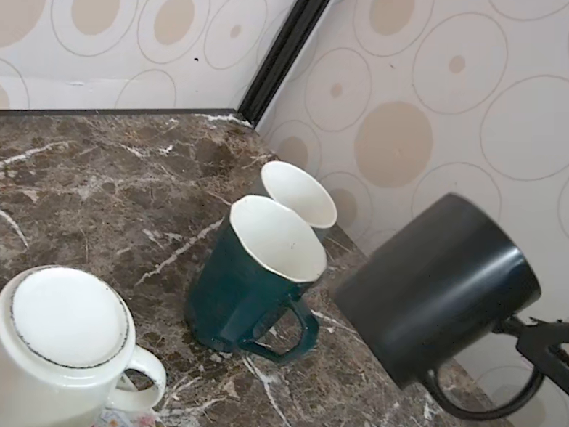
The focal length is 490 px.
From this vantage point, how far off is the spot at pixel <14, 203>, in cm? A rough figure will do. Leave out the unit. 40
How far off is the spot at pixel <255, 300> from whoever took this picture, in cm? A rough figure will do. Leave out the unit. 36
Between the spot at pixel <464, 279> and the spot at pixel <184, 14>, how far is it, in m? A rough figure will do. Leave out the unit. 0.48
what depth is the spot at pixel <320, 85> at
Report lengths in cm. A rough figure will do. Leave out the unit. 78
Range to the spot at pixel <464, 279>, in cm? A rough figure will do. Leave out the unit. 29
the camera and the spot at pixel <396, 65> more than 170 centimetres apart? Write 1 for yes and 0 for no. 0
